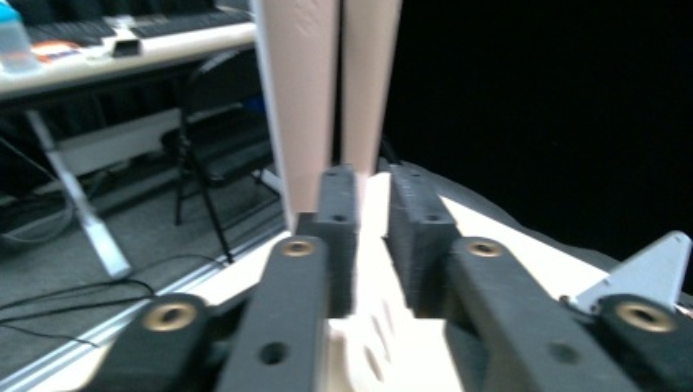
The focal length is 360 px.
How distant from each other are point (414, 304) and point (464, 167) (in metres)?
1.427

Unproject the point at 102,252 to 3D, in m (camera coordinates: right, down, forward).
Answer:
(-0.962, 0.221, 1.387)

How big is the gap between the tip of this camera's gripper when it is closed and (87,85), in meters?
0.976

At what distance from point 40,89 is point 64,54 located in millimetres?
328

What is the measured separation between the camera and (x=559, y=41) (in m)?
1.002

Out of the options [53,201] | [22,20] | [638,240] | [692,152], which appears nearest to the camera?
[692,152]

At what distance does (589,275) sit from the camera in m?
0.499

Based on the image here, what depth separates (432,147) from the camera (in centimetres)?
150.5

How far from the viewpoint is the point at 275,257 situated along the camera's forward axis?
0.073m

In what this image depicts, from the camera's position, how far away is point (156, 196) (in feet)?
5.669

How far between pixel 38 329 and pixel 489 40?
1746 millimetres

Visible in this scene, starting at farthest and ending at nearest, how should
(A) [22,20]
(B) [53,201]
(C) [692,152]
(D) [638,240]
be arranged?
(B) [53,201] → (A) [22,20] → (D) [638,240] → (C) [692,152]

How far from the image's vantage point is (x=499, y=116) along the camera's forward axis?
1.233 m

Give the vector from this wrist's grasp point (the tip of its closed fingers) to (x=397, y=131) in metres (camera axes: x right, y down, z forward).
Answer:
(0.223, -0.295, 1.494)

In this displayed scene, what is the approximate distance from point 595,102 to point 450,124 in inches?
19.46

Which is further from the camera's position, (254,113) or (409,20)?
(254,113)

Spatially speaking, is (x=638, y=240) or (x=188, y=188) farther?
(x=188, y=188)

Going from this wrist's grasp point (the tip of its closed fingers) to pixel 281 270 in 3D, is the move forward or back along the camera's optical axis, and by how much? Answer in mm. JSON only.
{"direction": "back", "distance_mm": 43}

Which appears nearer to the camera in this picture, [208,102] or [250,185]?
[208,102]

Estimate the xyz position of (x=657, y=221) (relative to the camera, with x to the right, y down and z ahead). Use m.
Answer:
(0.907, 0.073, 1.024)

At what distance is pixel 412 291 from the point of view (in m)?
0.087

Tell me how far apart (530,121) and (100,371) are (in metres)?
1.314

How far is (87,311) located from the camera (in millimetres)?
1205

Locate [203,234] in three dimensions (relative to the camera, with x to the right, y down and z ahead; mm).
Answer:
(-610, 163, 1512)

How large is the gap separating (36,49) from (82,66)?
0.791 ft

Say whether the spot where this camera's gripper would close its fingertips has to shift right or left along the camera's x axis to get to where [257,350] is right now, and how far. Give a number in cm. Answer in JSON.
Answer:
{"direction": "left", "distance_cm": 2.3}

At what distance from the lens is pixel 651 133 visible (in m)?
0.946
